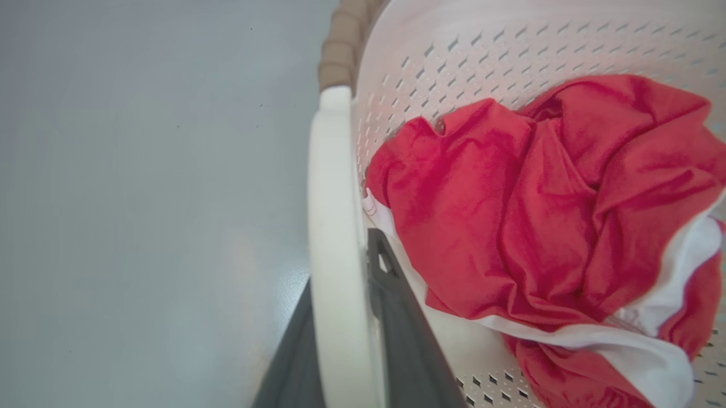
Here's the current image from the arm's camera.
(1) What distance is the spot at column 584, row 260 from the camera at?
A: 0.18 m
B: 0.35 m
C: 0.09 m
Solution: A
(2) What distance is the spot at column 568, row 259 from the camera at?
A: 0.38 m
B: 0.09 m
C: 0.79 m
D: 0.18 m
Solution: D
(3) What distance is the spot at column 546, row 286 from the camera at?
A: 0.42 m
B: 0.28 m
C: 0.19 m
Solution: C
(4) What distance is the spot at column 486, row 185 from the camera at?
A: 0.14 m
B: 0.20 m
C: 0.29 m
D: 0.10 m
Solution: B
